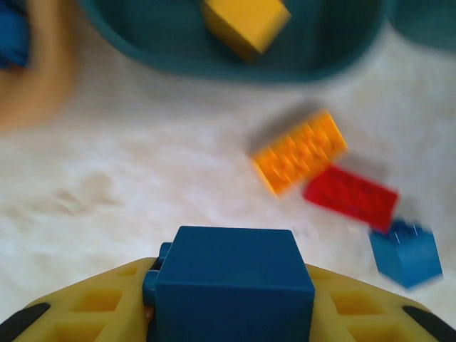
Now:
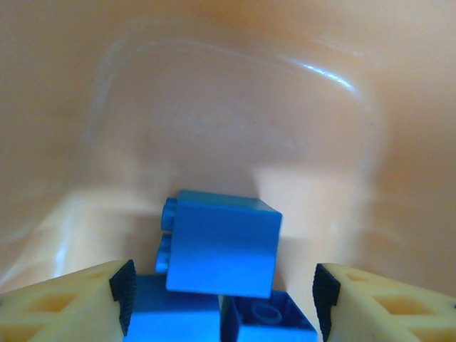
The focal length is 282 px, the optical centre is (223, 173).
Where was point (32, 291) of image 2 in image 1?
on the gripper
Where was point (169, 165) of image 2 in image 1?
out of view
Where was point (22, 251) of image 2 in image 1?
out of view
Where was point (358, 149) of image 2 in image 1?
out of view
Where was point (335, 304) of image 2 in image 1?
on the gripper
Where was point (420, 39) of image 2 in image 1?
out of view
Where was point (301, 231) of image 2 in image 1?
out of view
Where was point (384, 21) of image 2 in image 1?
out of view
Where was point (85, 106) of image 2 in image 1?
out of view
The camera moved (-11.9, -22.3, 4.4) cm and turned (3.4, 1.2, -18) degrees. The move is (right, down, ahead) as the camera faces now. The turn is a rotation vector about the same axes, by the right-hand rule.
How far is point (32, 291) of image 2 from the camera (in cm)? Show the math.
Same point in image 1: it moves with the camera, so can't triangulate
Depth by eye ≈ 6.9 cm
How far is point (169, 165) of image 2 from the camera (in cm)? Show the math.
Same point in image 1: out of view, so can't triangulate
Depth by eye ≈ 12.7 cm
